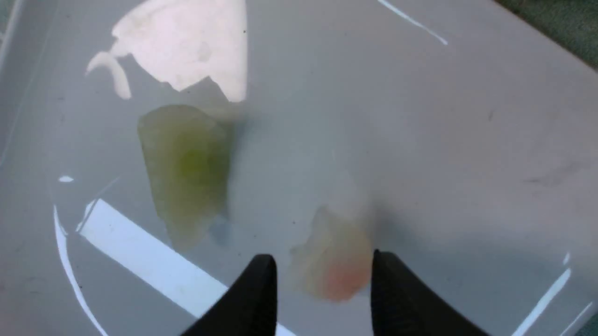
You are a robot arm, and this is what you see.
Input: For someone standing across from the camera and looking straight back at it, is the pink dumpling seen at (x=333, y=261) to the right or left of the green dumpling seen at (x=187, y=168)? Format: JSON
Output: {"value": "left"}
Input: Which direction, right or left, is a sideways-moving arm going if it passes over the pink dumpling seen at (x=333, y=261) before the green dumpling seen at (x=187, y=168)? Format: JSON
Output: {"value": "left"}
